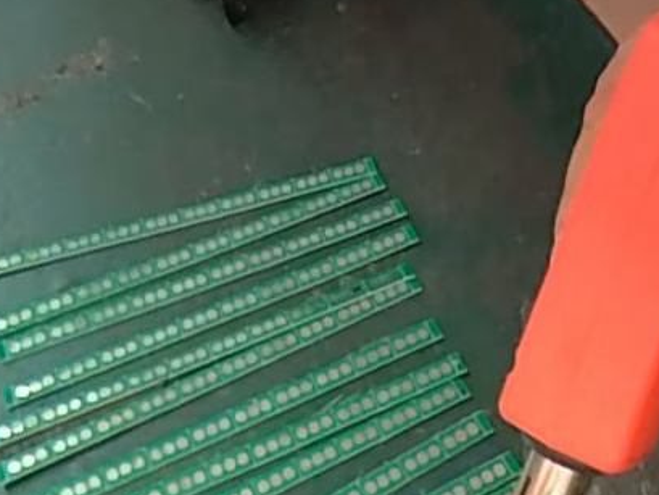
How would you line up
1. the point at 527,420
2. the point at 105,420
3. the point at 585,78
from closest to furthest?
the point at 527,420 → the point at 105,420 → the point at 585,78

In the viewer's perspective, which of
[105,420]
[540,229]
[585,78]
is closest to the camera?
[105,420]

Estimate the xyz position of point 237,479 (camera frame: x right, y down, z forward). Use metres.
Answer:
(-0.026, 0.065, 0.263)

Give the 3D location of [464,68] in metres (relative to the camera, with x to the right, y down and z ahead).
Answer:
(0.051, -0.067, 0.344)

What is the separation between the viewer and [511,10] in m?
0.36

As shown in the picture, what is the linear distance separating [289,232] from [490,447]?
9.7cm

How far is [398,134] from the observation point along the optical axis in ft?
1.08

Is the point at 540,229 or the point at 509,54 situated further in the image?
the point at 509,54

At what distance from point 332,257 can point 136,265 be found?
0.06 m

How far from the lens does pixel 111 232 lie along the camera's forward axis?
312 mm

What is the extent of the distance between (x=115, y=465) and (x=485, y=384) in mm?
109

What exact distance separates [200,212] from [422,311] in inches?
3.27

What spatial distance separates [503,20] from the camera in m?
0.36

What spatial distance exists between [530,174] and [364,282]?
71mm

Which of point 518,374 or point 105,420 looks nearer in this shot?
point 518,374

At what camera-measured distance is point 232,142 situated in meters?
0.33

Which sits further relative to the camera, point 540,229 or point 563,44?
point 563,44

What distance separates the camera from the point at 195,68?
356 millimetres

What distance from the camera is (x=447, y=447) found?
264 millimetres

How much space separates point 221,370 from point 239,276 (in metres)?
0.03

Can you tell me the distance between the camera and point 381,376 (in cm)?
27.8

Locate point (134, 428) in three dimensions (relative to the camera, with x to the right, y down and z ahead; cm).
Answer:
(-5.6, 5.2, 27.3)

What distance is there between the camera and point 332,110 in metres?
0.34
